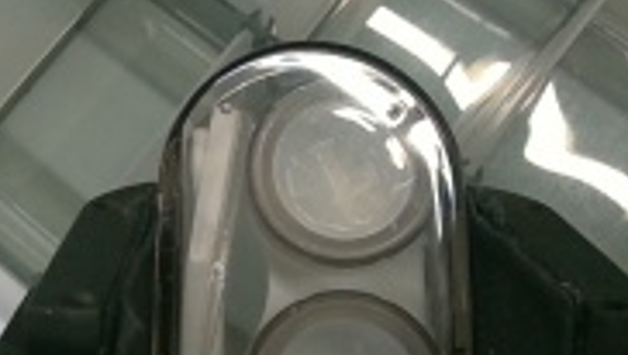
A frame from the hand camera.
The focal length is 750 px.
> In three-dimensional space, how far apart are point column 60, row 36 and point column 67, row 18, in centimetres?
0.5 centimetres
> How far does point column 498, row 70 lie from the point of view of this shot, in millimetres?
183 millimetres
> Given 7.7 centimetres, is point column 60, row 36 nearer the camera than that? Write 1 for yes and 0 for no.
0
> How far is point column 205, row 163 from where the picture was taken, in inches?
3.4 inches
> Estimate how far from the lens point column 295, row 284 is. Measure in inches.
3.3 inches
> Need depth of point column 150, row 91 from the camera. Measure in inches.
7.1 inches
